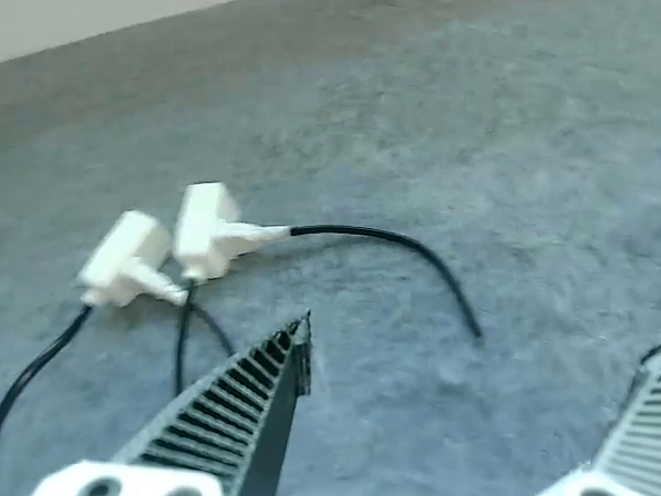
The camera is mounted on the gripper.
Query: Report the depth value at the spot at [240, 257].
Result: About 277 millimetres.
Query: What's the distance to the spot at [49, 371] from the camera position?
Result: About 265 millimetres.
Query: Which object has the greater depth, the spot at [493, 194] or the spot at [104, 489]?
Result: The spot at [493, 194].
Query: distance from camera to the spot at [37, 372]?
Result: About 266 millimetres.
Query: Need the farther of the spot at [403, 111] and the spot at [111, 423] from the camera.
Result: The spot at [403, 111].
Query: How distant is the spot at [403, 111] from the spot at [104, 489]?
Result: About 275 millimetres.
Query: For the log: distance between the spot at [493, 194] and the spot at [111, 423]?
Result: About 223 millimetres.
